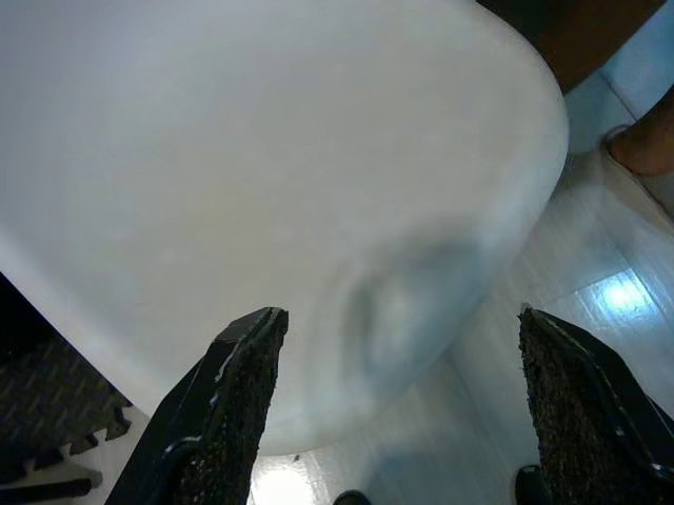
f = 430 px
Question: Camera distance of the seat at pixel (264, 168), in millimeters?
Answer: The camera is 349 millimetres from the seat at pixel (264, 168).

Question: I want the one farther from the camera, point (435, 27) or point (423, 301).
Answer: That would be point (435, 27).

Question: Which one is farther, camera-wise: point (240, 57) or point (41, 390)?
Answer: point (41, 390)

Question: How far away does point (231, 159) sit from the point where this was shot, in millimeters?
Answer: I'd estimate 349 millimetres.

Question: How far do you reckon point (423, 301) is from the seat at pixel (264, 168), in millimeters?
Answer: I get 164 millimetres.

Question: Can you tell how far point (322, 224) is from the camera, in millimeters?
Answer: Point (322, 224) sits about 333 millimetres away.

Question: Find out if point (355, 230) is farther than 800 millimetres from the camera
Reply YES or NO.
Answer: NO

